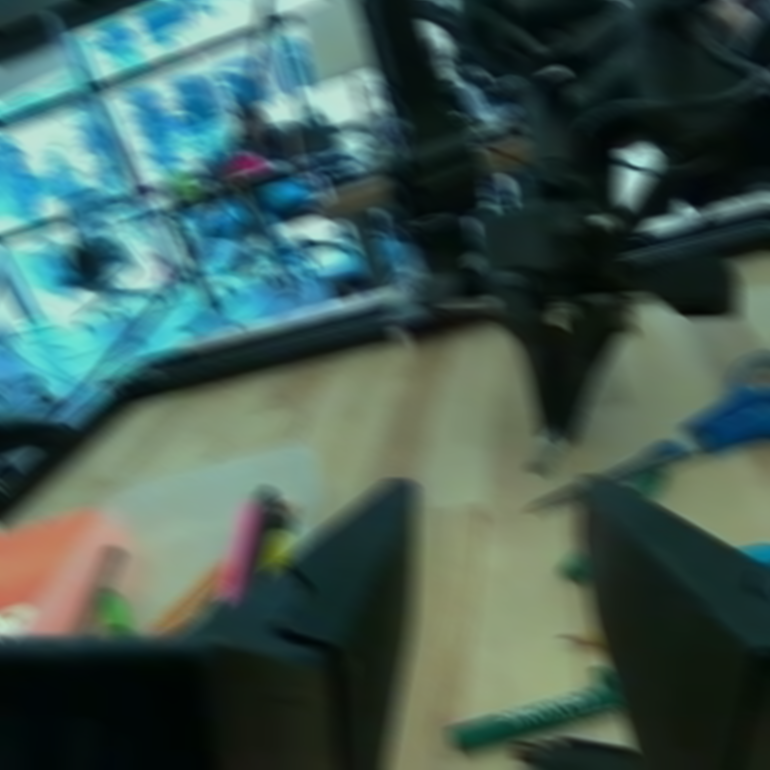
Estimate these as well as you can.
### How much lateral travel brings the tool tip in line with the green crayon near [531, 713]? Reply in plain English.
The horizontal offset in the image from the tool tip to the green crayon near [531, 713] is 0.022 m to the right.

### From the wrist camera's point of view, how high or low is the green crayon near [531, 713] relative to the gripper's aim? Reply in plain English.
Seen from the wrist camera, the green crayon near [531, 713] sits off the gripper axis vertically, at 0.134 m down.

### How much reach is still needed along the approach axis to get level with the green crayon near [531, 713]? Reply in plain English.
The remaining forward travel before the fingers are even with the green crayon near [531, 713] is 0.094 m.

